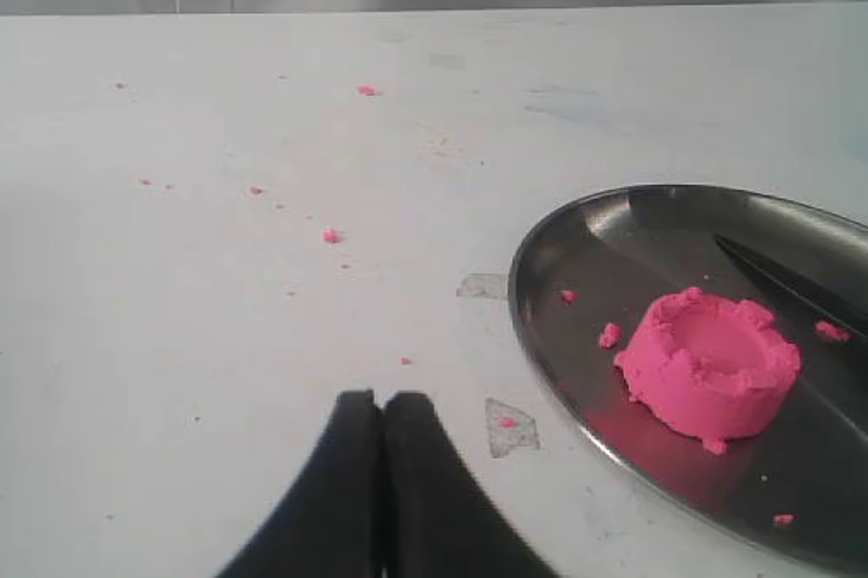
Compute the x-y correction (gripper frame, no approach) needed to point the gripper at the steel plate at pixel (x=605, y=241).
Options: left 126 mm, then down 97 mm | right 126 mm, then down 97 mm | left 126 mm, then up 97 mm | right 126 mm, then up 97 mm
right 126 mm, then down 97 mm
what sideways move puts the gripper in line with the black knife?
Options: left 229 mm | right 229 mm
right 229 mm
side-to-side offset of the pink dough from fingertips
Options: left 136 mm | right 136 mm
right 136 mm
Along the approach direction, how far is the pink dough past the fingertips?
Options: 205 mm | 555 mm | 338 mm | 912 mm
205 mm
